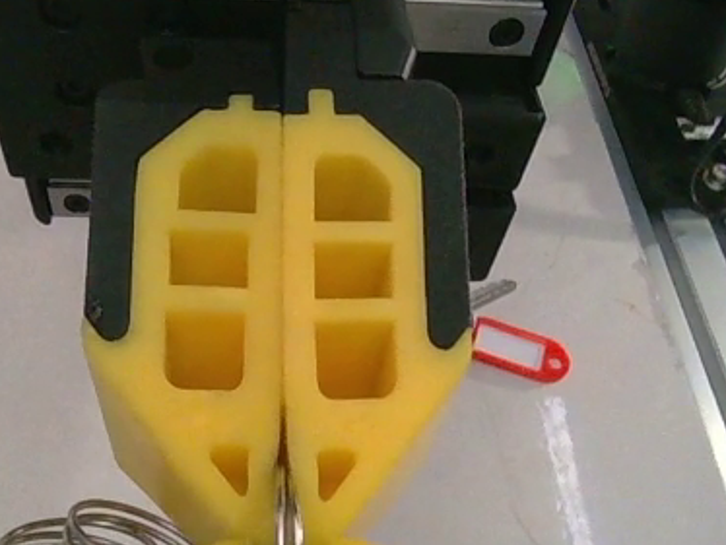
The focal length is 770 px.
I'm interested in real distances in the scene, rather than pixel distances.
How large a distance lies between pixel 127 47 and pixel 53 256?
26.1cm

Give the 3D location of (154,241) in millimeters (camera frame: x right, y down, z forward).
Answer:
(-28, -4, 99)

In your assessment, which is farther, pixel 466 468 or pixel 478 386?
pixel 478 386

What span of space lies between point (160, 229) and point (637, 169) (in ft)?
1.183

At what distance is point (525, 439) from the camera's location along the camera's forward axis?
32.3 cm

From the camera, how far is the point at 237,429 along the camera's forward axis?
0.092 metres

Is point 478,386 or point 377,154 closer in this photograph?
point 377,154

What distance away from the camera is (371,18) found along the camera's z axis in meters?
0.119

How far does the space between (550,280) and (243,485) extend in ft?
0.973

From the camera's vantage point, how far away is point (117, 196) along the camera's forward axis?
0.100 metres

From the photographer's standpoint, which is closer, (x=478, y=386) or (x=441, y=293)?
(x=441, y=293)

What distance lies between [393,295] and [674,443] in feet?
0.878

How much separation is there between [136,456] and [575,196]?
13.42 inches

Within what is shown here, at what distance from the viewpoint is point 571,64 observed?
0.464m

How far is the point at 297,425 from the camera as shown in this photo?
9.3 centimetres

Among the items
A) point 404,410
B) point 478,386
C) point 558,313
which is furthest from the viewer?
point 558,313

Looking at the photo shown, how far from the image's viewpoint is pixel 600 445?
1.065ft

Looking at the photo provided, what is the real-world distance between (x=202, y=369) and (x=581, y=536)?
0.794ft

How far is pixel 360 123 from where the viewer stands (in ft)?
0.360

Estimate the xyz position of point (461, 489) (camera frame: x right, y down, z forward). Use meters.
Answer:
(0.039, 0.087, 0.307)

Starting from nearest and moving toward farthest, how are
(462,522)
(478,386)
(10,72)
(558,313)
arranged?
(10,72) → (462,522) → (478,386) → (558,313)

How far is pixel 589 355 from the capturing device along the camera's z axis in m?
0.349

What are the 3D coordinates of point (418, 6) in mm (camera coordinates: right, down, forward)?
(9, -44, 130)
